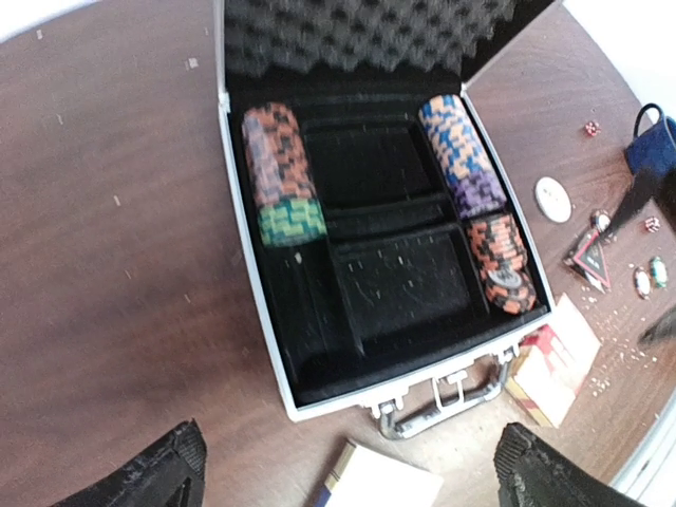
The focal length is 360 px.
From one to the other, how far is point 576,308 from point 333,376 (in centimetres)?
21.4

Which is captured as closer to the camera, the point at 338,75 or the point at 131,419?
the point at 131,419

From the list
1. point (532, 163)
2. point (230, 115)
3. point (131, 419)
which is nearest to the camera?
point (131, 419)

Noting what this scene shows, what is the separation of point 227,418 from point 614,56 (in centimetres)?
89.7

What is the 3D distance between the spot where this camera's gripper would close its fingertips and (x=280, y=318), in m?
0.118

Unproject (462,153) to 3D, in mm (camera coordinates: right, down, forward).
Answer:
(84, -81, 242)

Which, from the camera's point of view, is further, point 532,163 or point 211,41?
point 532,163

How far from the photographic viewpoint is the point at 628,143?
409 millimetres

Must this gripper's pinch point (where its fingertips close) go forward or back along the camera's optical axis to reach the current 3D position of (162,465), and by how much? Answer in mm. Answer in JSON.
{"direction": "back", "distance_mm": 24}

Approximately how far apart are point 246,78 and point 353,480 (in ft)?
0.864

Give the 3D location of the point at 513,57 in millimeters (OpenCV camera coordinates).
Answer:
(218, -270, 376)

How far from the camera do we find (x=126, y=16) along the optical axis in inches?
10.13

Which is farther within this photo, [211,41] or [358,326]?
[211,41]

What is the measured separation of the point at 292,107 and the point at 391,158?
0.087 m

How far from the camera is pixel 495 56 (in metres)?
0.226

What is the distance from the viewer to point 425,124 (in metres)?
0.261

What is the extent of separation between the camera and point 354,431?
0.690 feet

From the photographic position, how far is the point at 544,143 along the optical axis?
33.7cm

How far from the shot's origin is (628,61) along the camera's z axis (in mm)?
505

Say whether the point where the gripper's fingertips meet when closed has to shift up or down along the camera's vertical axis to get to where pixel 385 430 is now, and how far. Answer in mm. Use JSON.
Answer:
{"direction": "down", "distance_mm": 48}

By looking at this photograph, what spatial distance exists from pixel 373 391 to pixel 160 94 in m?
0.275

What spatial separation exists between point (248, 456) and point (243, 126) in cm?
20.9

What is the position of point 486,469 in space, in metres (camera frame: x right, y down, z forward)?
(0.104, 0.154, 0.222)

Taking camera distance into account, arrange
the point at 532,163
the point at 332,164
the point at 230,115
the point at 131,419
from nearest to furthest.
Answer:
1. the point at 131,419
2. the point at 230,115
3. the point at 332,164
4. the point at 532,163

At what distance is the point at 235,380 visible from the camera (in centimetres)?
20.2

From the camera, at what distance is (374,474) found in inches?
7.37

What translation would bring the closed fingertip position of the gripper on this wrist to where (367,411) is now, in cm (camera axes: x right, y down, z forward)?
(1.2, 4.2, 12.3)
